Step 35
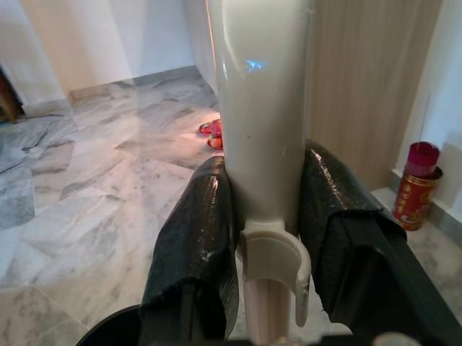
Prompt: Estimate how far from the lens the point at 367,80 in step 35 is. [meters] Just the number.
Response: 0.864

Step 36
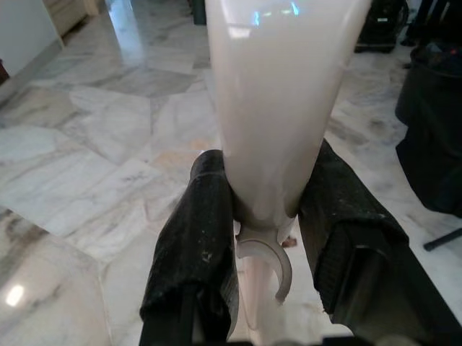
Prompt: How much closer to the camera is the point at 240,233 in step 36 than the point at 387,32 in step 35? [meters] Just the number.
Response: 0.731

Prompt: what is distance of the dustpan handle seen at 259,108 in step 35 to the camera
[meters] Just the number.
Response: 0.066

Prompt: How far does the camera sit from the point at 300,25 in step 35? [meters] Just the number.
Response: 0.061

